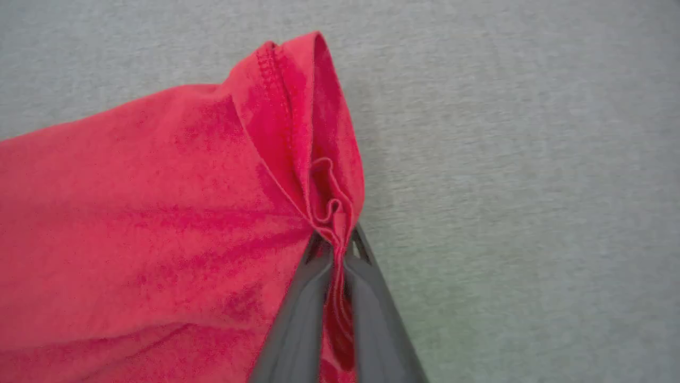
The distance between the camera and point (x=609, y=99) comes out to 13 centimetres.
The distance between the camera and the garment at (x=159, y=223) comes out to 12 centimetres.
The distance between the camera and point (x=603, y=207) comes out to 12 centimetres.
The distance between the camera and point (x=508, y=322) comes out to 11 centimetres.
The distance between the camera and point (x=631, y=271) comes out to 11 centimetres.
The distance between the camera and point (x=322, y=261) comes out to 8 centimetres.
